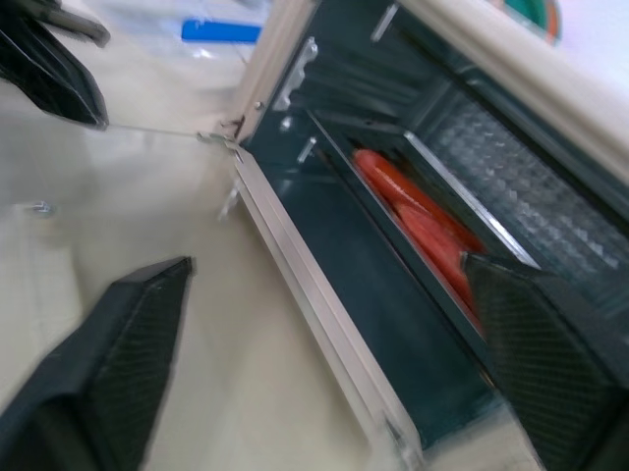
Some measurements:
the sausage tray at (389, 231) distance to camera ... 248mm.
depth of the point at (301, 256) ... 243mm.
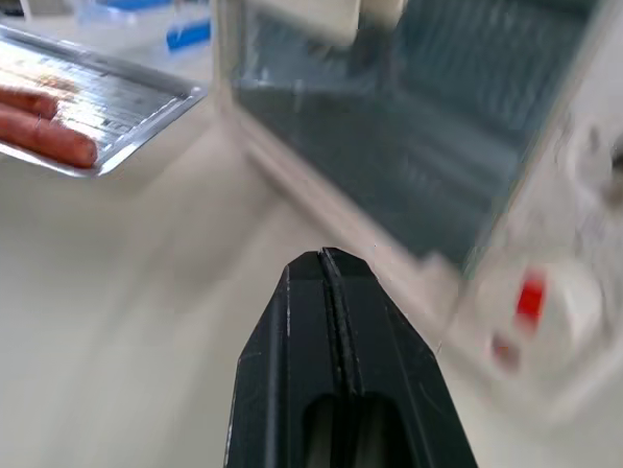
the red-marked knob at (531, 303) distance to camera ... 165mm.
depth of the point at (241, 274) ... 258mm.
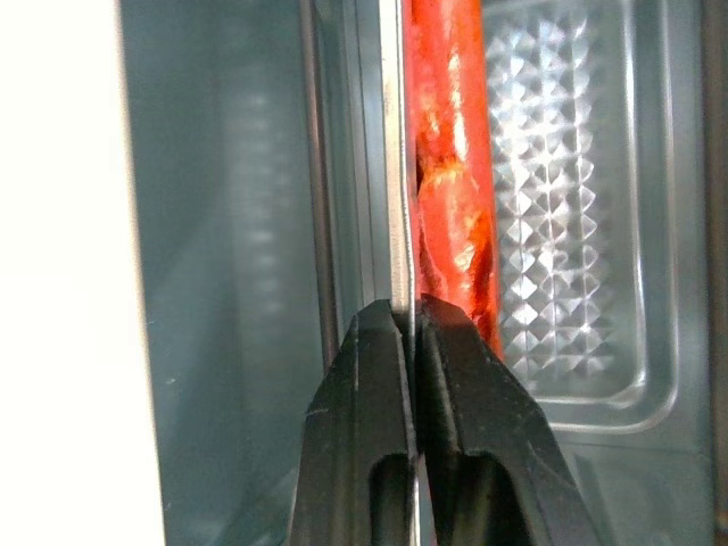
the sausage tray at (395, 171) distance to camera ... 82mm.
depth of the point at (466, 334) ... 73mm.
